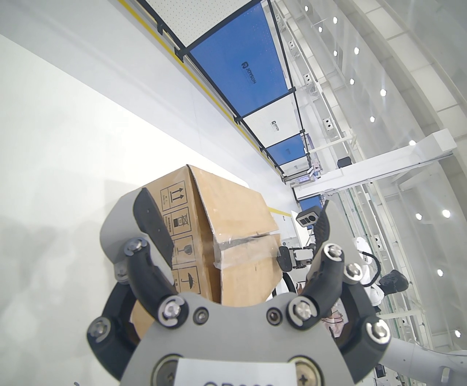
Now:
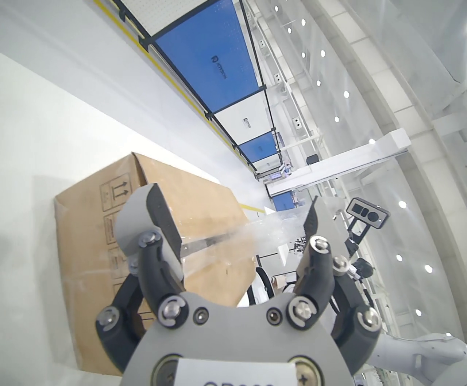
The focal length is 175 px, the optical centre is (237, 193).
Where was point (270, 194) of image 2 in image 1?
[298, 198]
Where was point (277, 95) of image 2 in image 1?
[307, 96]
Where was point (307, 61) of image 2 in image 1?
[339, 59]
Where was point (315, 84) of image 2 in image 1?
[348, 83]
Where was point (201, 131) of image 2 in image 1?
[230, 134]
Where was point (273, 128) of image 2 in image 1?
[302, 130]
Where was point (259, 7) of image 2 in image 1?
[288, 8]
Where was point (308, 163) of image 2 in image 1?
[339, 166]
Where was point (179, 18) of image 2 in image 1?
[211, 28]
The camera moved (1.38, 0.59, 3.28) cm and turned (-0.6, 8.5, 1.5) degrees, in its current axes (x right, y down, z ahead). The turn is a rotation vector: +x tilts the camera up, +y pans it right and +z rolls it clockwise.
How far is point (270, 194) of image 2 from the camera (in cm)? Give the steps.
Match in image 1: (298, 198)
Lens distortion: small
With the camera's turn undone = (298, 198) rotated by (0.6, -8.5, -1.5) degrees = (270, 195)
Disparity in y = 195 - 194 = 1 px, too small to triangulate
Depth ≈ 648.8 cm
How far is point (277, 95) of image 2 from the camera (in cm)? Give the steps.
Match in image 1: (307, 96)
Lens distortion: small
With the camera's turn undone = (307, 96) rotated by (0.6, -8.5, -1.5) degrees = (276, 97)
Disparity in y = 97 - 95 = 2 px, too small to triangulate
Depth ≈ 574.5 cm
